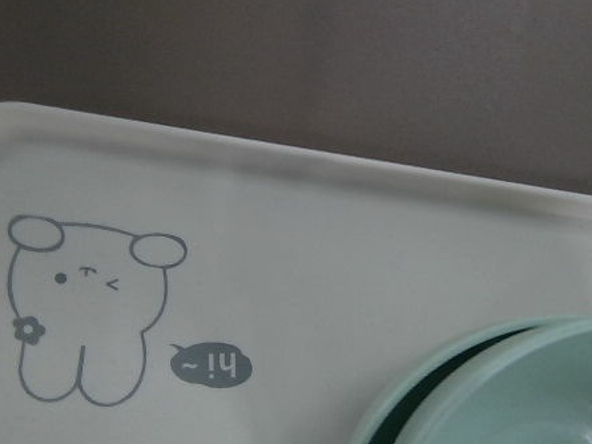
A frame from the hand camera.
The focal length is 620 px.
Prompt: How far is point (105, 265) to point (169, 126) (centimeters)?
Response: 5.2 cm

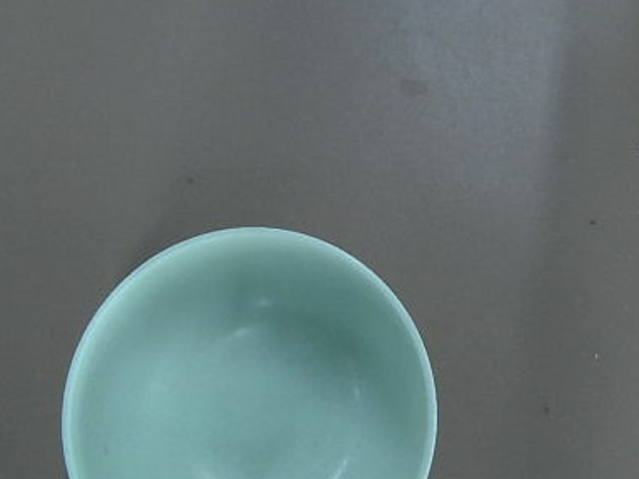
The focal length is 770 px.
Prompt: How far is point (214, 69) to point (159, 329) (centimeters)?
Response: 12.9 cm

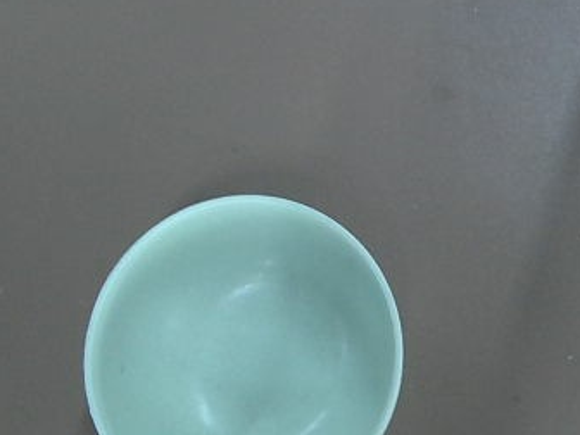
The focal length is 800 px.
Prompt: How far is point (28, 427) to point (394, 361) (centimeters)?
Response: 18.9 cm

